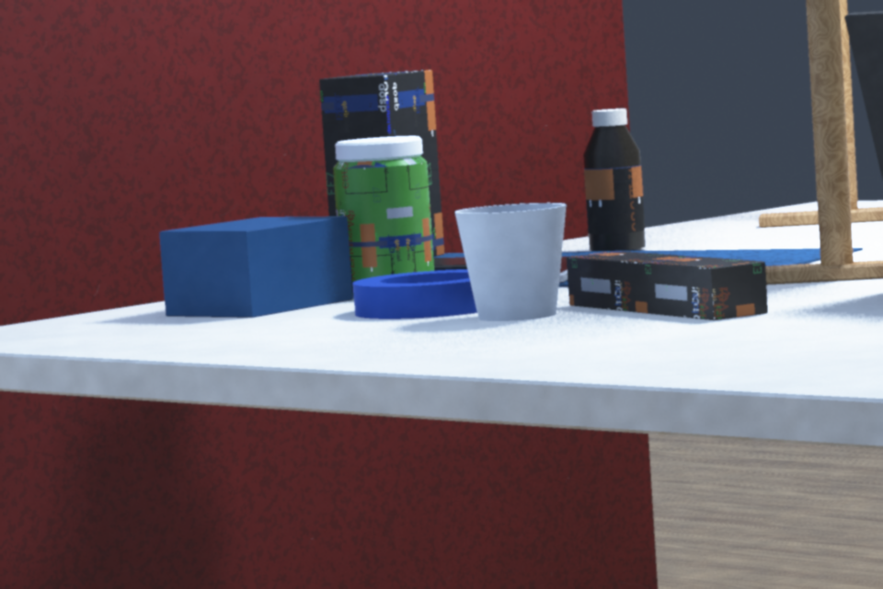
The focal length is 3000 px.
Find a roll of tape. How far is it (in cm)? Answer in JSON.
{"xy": [415, 295], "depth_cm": 218.6}
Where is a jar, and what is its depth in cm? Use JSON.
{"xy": [384, 205], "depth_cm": 234.5}
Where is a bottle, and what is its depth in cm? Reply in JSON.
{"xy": [613, 185], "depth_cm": 262.0}
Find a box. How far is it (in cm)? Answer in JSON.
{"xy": [668, 284], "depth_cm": 208.5}
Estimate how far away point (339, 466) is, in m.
2.976
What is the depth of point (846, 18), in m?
2.128
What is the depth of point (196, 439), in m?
2.841
